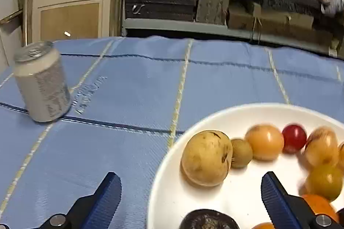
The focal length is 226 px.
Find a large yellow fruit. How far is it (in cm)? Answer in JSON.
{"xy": [206, 157], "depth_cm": 17.4}
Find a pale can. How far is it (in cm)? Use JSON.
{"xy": [42, 83], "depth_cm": 21.3}
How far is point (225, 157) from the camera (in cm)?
17.9
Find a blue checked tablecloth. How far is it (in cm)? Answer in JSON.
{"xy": [103, 93], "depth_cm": 29.9}
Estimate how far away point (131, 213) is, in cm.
17.6
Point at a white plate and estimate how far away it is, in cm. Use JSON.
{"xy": [169, 196], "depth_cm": 16.2}
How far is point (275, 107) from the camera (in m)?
0.244
